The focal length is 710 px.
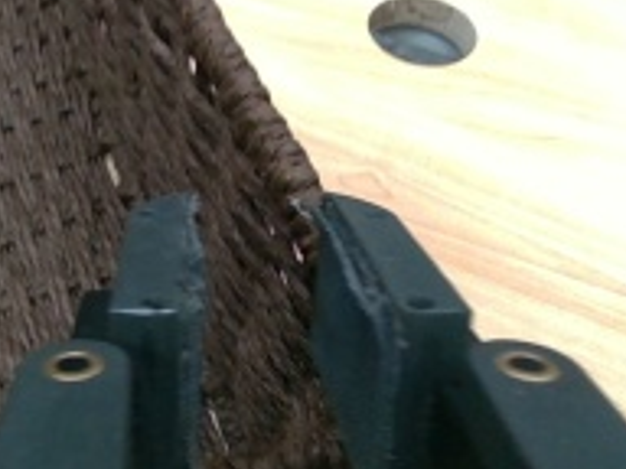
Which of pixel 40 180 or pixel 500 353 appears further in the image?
pixel 40 180

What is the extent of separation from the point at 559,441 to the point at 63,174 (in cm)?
21.7

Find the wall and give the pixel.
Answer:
(223,125)

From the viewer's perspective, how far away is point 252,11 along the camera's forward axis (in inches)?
13.06

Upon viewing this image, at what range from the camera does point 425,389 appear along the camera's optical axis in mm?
79

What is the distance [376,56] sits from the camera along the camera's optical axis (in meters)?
0.323

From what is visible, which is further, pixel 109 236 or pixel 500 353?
pixel 109 236

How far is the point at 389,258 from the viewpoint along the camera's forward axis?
0.089 meters

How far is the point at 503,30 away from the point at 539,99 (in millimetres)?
44

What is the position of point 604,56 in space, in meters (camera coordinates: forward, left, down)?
(0.340, -0.128, -0.080)

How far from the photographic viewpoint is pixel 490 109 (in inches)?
12.28

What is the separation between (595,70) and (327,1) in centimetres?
12.2

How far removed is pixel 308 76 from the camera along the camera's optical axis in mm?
310

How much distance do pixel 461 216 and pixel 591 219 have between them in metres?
0.049

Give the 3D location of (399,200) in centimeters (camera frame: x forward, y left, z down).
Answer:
(27.8, -3.1, -1.3)

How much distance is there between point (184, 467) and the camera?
0.251 ft

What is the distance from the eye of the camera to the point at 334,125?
0.297 m

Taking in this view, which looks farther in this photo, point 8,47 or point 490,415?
point 8,47
